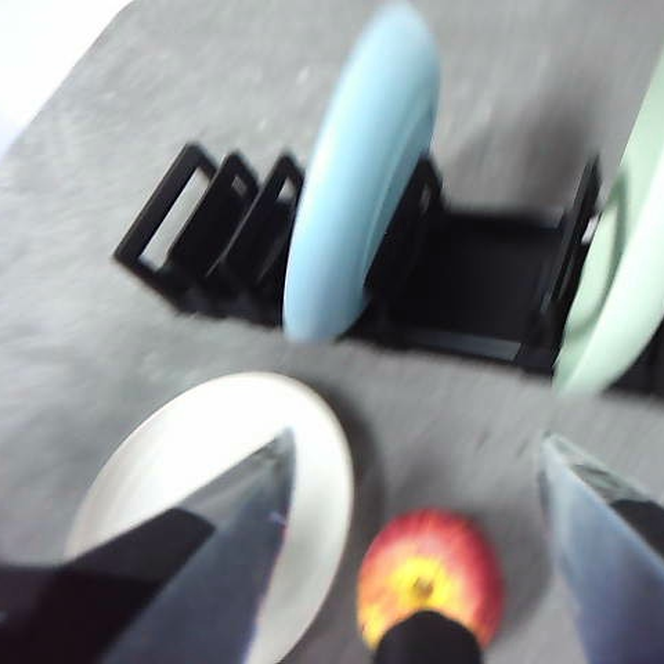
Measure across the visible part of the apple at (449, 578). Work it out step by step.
True span ≈ 6.8 cm
Edges: (359, 580), (501, 577)
Apparent span = √((501 - 359)² + (580 - 577)²) = 142 px
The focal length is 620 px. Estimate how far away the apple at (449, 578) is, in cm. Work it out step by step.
Distance = focal length · true span / apparent span = 620 · 6.8 / 142 = 29.7 cm
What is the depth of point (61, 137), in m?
0.77
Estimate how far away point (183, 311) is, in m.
0.52
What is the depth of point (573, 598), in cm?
11.2
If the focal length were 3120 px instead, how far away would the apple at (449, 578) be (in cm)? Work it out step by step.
Distance = focal length · true span / apparent span = 3120 · 6.8 / 142 = 149.4 cm
